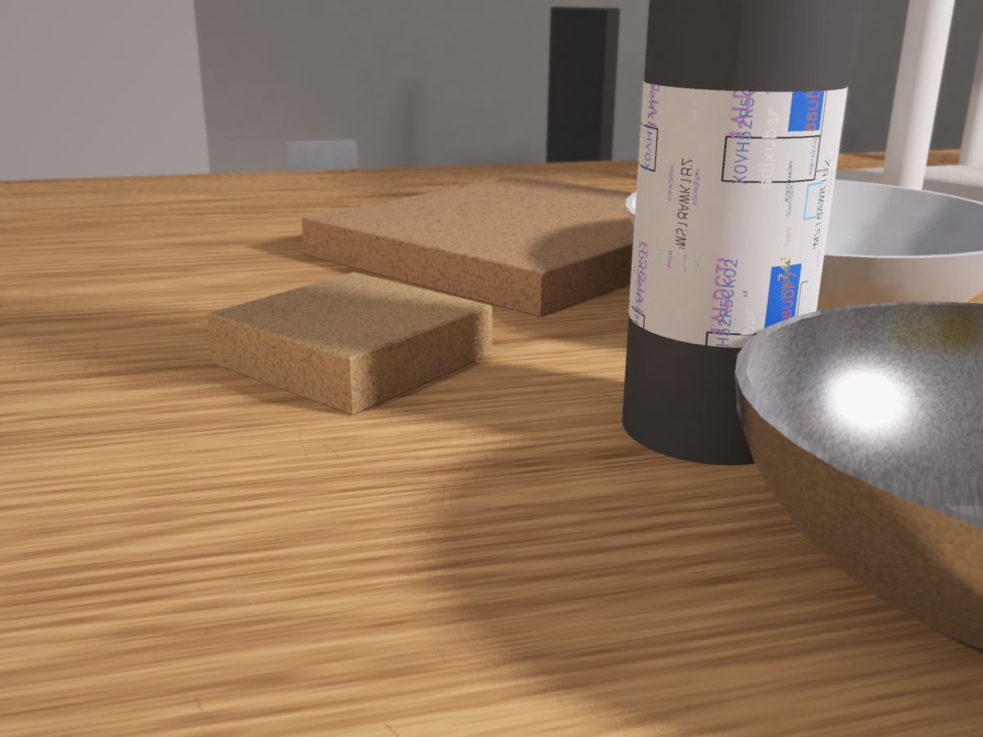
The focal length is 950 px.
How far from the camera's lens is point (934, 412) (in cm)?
29.5

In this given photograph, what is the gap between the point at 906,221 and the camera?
0.48 m

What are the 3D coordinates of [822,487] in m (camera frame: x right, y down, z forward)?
(0.069, 0.025, 0.197)

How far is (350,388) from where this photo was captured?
1.090 ft

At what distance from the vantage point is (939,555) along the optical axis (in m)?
0.18

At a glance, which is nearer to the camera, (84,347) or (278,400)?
(278,400)

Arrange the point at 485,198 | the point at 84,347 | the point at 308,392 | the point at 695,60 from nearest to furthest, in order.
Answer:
the point at 695,60 → the point at 308,392 → the point at 84,347 → the point at 485,198

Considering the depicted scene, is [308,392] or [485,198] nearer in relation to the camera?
[308,392]

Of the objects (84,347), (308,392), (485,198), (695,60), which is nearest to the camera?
(695,60)

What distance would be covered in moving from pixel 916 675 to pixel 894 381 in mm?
114

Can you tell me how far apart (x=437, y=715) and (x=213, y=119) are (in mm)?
5537

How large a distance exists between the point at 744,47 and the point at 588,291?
0.22 m

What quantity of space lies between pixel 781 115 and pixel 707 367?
0.08 metres

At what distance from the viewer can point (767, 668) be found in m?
0.21

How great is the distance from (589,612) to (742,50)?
0.15 metres

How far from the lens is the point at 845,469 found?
0.19 m

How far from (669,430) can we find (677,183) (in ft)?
0.26

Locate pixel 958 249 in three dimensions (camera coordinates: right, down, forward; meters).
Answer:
(0.222, -0.057, 0.451)

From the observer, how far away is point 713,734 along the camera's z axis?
0.19m

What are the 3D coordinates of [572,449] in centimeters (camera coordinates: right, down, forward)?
(2.7, 2.7, 31.2)

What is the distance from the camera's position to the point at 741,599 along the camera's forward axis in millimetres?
235

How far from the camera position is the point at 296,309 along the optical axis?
1.244ft

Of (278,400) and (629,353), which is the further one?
(278,400)
